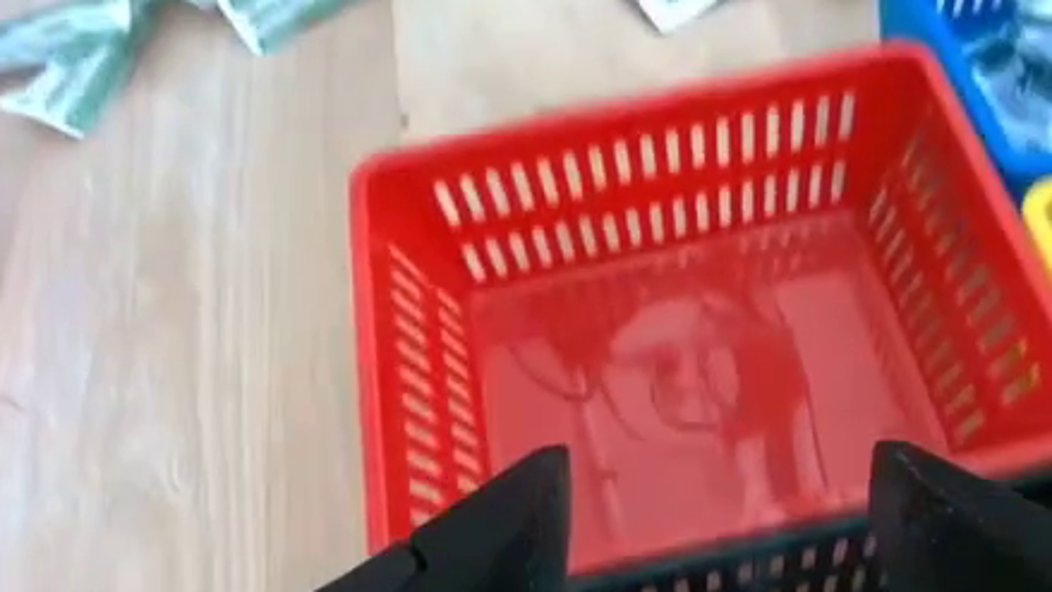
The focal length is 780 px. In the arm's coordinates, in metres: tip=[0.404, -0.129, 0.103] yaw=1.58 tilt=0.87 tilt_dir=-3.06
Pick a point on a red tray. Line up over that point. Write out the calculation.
Red tray: at (700, 284)
Where the gripper would land: (719, 555)
Offset right in the image ≈ -0.001 m
Offset up in the image ≈ 0.093 m
Image right, in the arm's axes = (cos(yaw), sin(yaw)) = (cos(1.58), sin(1.58)) = (-0.009, 1.000)
Image up, in the arm's axes = (-sin(yaw), cos(yaw)) = (-1.000, -0.009)
Move = offset right · image right + offset up · image up = -0.001 · (-0.009, 1.000) + 0.093 · (-1.000, -0.009) = (-0.093, -0.002) m
New position = tip + move = (0.404, -0.129) + (-0.093, -0.002) = (0.311, -0.131) m
Length of the move = √((-0.093)² + (-0.002)²) = 0.093 m
Lined up before the move (within 0.02 m)? 0.093 ≥ 0.02, so no
